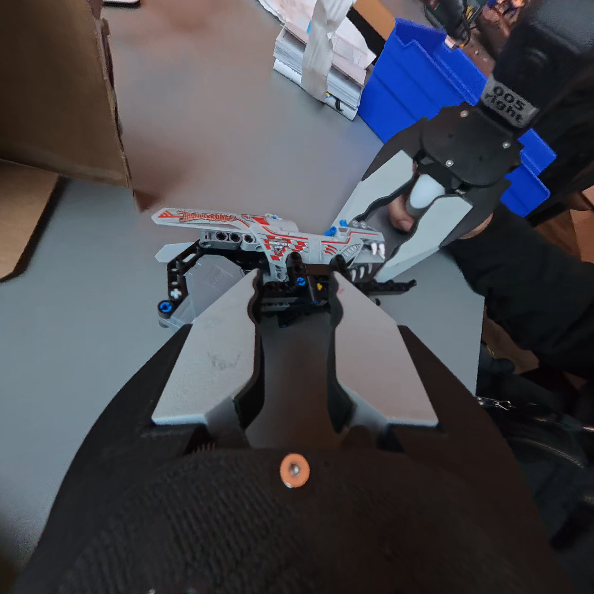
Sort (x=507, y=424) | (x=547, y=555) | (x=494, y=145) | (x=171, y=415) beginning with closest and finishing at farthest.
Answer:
1. (x=547, y=555)
2. (x=171, y=415)
3. (x=494, y=145)
4. (x=507, y=424)

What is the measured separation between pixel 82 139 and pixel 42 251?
0.068m

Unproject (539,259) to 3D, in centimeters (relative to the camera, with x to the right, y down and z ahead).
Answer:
(29.2, -4.5, 30.0)

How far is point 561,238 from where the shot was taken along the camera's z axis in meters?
3.057

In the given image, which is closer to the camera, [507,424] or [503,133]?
[503,133]

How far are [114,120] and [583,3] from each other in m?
0.219

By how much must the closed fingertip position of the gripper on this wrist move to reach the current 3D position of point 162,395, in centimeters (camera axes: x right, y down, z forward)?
(-3.6, 4.2, -8.4)

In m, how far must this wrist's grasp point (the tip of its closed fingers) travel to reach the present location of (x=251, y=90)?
0.270

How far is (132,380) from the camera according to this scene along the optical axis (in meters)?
0.072

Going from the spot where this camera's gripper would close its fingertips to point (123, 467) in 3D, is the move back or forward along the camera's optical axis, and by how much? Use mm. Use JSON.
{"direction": "back", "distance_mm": 99}

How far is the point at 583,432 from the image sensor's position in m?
0.247

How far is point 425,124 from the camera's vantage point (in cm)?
20.5

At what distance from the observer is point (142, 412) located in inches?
2.53

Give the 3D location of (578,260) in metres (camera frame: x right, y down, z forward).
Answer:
(0.354, -0.045, 0.313)

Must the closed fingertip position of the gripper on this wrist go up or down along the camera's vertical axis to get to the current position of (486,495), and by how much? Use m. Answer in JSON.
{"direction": "down", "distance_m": 0.055}

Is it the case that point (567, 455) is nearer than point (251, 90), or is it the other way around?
point (567, 455)

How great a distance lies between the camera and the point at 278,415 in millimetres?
163

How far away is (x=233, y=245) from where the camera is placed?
14.4 cm

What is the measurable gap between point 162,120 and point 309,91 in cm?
21.6

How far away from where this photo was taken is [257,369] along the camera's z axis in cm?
7.6

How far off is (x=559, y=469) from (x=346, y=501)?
1.050 ft

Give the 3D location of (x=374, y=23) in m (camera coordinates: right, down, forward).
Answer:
(0.145, -0.511, 0.465)

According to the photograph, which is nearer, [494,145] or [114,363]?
[114,363]

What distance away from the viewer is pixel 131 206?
0.574ft

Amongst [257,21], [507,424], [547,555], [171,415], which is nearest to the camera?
[547,555]

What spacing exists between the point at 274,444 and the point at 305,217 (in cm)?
19.5

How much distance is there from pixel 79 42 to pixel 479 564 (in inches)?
7.91
